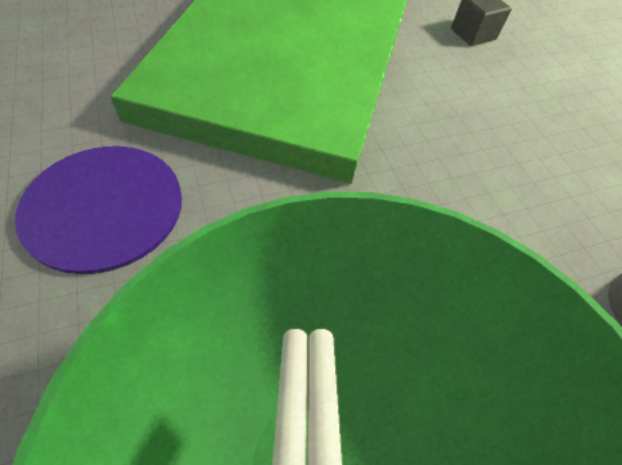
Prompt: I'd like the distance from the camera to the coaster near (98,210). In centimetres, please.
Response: 22.2 cm

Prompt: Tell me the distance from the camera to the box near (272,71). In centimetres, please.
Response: 27.2 cm

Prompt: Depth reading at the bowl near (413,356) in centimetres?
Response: 18.4 cm

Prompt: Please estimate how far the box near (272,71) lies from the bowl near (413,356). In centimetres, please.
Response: 20.1 cm

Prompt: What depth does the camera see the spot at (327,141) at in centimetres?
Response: 24.0 cm

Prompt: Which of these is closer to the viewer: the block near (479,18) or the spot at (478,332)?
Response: the spot at (478,332)

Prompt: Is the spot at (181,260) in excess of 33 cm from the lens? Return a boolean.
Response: false

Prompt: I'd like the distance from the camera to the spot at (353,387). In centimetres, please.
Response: 18.1 cm

